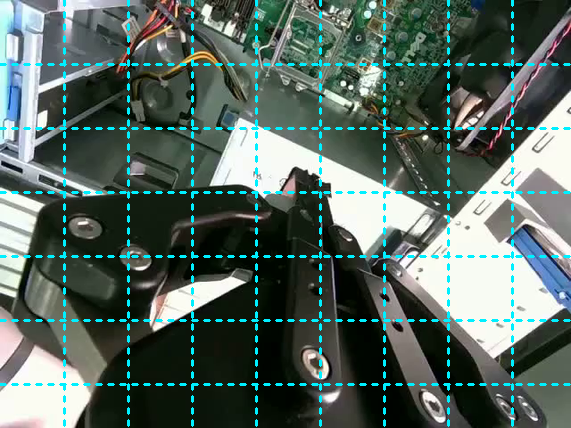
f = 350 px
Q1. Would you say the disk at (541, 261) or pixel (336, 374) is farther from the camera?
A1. the disk at (541, 261)

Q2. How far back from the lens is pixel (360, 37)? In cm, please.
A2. 29.3 cm

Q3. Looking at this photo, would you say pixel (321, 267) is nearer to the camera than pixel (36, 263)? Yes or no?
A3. no

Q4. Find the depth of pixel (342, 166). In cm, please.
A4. 20.9 cm

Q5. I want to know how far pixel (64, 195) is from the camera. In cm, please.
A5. 21.8 cm

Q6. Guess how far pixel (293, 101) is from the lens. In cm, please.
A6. 27.0 cm

